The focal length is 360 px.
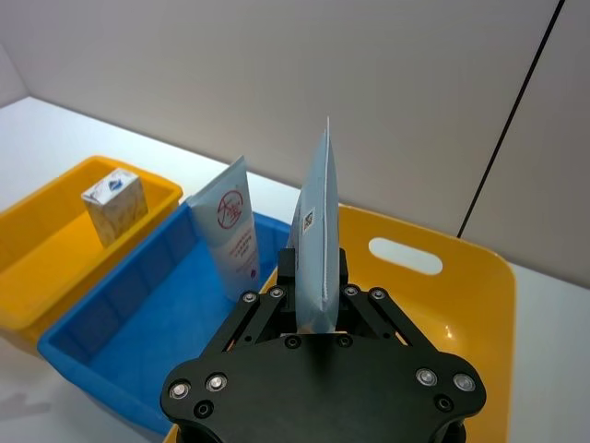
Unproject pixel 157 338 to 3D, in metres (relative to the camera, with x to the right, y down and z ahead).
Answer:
(-0.154, 0.131, 0.397)

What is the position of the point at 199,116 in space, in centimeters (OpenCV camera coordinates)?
(-15.4, -16.3, 57.2)

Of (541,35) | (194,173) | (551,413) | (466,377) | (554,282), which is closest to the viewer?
(466,377)

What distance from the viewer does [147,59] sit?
54.2cm

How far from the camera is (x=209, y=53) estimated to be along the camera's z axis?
0.471 meters

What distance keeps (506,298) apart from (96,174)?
54.6 centimetres

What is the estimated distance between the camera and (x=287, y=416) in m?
0.099

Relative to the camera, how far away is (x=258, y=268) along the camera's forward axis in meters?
0.418

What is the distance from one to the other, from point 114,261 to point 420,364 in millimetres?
372

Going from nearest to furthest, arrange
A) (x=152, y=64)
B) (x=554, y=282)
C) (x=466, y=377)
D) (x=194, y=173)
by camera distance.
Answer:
1. (x=466, y=377)
2. (x=554, y=282)
3. (x=152, y=64)
4. (x=194, y=173)

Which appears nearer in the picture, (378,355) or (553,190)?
(378,355)

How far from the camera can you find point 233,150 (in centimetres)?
59.8

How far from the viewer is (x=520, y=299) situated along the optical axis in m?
0.408

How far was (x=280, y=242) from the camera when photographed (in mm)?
437

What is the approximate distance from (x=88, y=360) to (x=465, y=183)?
0.447 m

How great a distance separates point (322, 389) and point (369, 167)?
38.5 centimetres

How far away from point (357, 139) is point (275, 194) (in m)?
0.189

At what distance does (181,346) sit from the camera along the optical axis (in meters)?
0.392

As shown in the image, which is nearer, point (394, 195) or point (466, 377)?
point (466, 377)

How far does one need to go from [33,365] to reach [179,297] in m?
0.160

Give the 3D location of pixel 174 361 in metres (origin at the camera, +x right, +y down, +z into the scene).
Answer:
(-0.129, 0.150, 0.381)

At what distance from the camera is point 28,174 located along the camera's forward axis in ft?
2.028

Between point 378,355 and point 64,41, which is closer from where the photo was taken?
point 378,355
